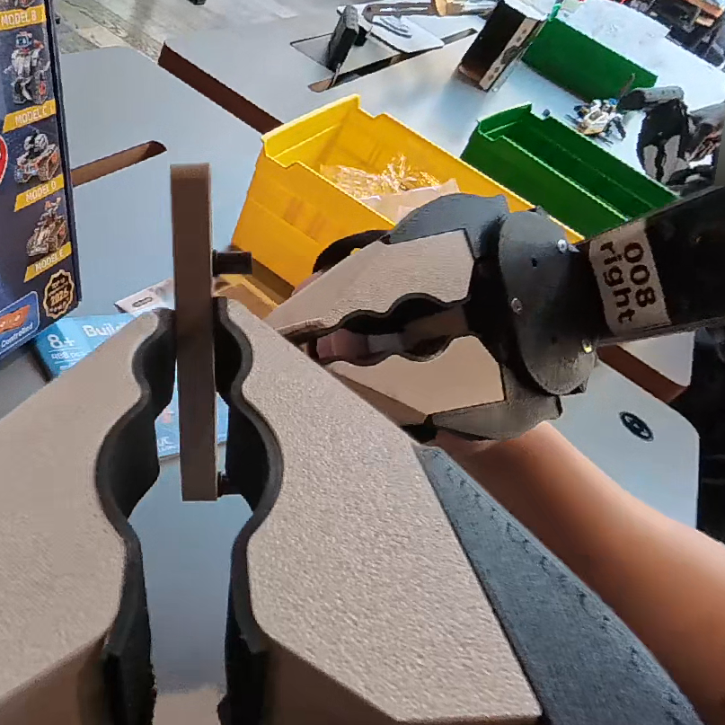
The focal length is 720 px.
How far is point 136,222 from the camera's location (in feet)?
1.94

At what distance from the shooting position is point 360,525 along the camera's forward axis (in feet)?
0.28

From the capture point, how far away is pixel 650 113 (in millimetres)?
1447

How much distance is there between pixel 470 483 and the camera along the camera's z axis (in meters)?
0.10

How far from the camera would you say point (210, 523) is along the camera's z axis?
413 mm

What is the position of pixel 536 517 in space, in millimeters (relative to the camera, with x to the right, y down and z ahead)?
(83, 81, 407)

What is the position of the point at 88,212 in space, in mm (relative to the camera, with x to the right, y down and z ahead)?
(-230, -124, 565)

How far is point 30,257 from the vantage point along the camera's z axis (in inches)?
15.21

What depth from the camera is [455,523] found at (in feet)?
0.29

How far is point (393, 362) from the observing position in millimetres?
244

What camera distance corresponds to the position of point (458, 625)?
0.08m

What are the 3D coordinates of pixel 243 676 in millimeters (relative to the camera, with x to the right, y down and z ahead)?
(-13, 33, 75)
